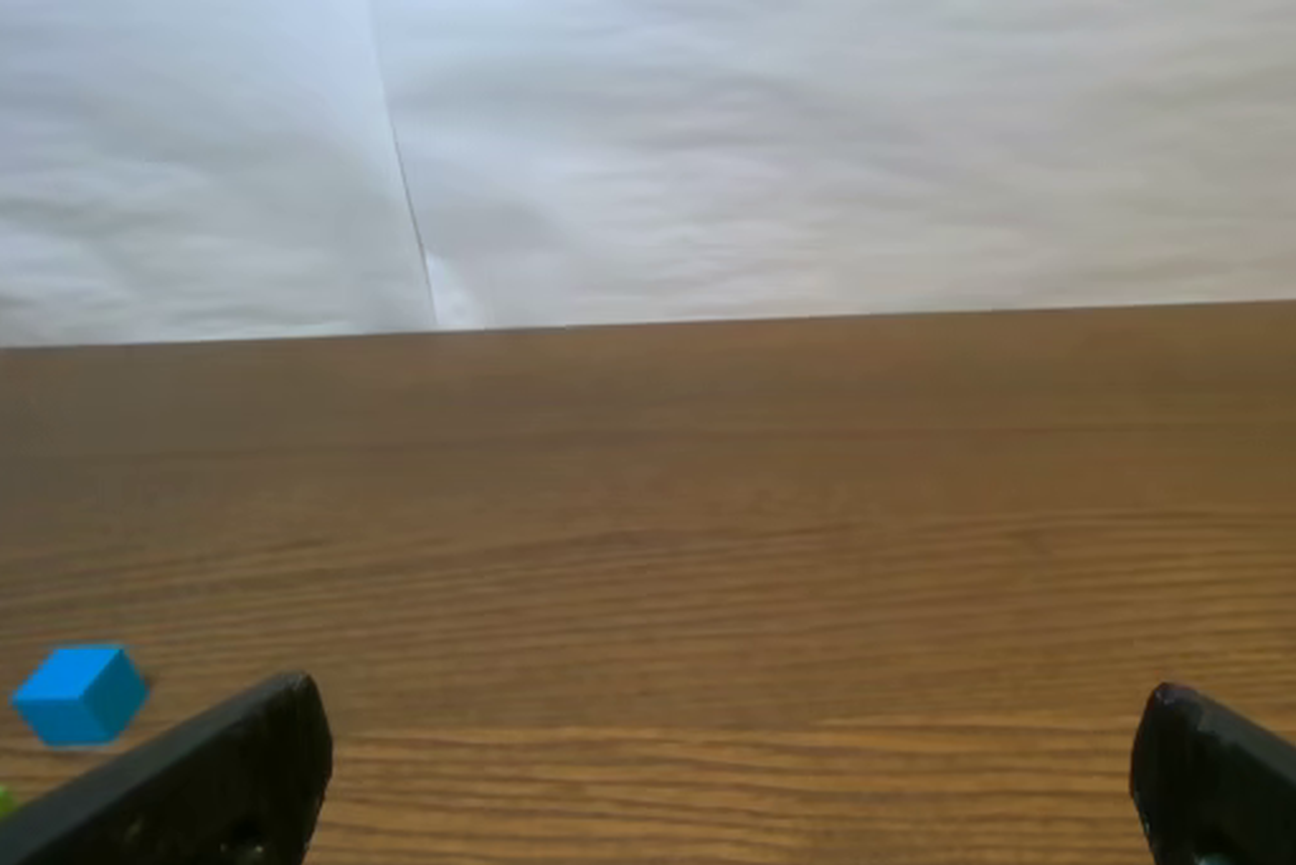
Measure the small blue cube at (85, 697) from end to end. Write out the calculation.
True size ≈ 3.9 cm
Opposite edges: (48, 660), (119, 732)
Size in the image = √((119 - 48)² + (732 - 660)²) = 101 px
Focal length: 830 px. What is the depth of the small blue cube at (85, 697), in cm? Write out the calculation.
Distance = focal length × true size / size in the image = 830 × 3.9 / 101 = 32.0 cm
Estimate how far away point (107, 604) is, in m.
0.388
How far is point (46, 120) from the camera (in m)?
0.563
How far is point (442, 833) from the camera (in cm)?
27.8
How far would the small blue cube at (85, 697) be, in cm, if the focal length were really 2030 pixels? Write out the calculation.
Distance = focal length × true size / size in the image = 2030 × 3.9 / 101 = 78.4 cm
